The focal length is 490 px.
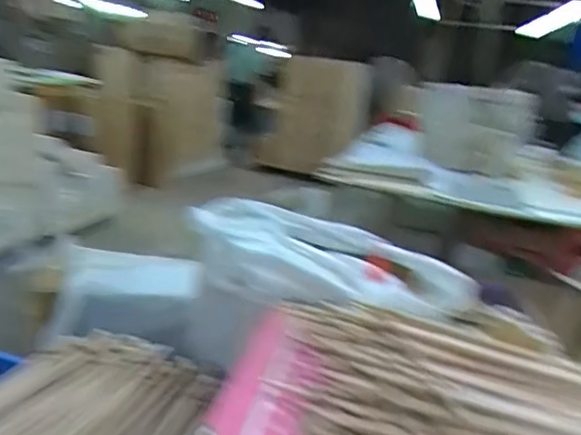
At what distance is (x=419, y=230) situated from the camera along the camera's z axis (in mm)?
2417

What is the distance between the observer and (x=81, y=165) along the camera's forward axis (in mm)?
2675

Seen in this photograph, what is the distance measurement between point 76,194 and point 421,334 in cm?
234.8

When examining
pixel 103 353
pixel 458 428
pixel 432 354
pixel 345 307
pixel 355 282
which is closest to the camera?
pixel 458 428

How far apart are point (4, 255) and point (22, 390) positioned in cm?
152.5

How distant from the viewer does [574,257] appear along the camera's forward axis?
2149mm

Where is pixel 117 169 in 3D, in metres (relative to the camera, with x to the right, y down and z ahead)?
(-0.970, -0.267, 2.731)

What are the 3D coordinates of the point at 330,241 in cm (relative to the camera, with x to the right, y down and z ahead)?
(8.4, 5.0, 103.6)

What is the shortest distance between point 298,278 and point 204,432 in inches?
17.23

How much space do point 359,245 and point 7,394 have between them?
0.74m

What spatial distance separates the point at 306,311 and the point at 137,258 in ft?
2.62

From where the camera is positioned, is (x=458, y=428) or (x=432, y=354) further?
(x=432, y=354)

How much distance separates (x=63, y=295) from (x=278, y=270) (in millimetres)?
635

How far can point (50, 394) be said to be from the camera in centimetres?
92.9

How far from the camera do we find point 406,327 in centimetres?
72.7

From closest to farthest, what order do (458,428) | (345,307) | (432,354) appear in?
1. (458,428)
2. (432,354)
3. (345,307)

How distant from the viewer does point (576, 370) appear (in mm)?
713

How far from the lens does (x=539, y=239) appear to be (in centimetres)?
215.8

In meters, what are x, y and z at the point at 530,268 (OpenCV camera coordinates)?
(0.955, 0.202, 1.940)

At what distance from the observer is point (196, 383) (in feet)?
3.35

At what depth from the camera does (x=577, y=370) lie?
0.71 metres

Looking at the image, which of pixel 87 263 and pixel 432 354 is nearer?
pixel 432 354

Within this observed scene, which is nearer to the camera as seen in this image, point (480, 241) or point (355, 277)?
point (355, 277)
